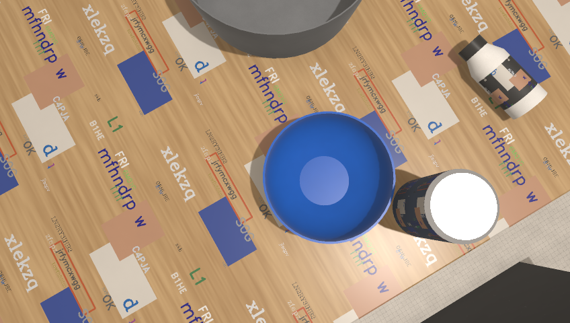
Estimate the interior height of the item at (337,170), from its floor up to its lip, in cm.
6
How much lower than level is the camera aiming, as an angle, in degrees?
83
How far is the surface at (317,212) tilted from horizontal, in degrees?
32
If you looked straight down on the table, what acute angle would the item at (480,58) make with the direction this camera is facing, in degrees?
42
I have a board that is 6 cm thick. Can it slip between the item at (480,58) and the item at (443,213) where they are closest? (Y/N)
Y.
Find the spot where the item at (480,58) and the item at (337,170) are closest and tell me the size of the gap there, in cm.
14
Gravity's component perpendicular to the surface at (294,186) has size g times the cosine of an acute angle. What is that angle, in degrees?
32
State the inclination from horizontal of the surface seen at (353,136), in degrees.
54
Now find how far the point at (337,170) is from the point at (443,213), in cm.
15
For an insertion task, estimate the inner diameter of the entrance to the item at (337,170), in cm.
13
